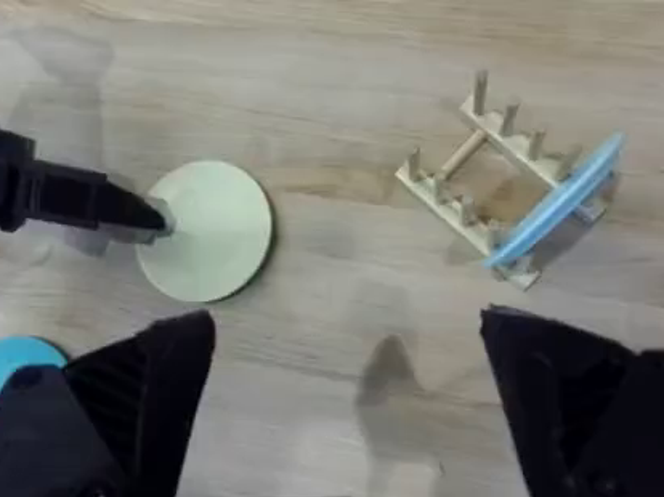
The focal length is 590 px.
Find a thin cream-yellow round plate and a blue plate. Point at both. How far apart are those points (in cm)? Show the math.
Thin cream-yellow round plate: at (202, 262), depth ≈ 46.8 cm
Blue plate: at (10, 353), depth ≈ 48.2 cm
Offset in the image plane ≈ 17.8 cm
Depth offset = 48.2 - 46.8 = 1.4 cm
Total distance = √(offset in the image plane² + depth offset²) = √(17.8² + 1.4²) = 17.9 cm
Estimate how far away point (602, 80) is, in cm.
43.3
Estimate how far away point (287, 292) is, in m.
0.452
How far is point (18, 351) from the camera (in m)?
0.481
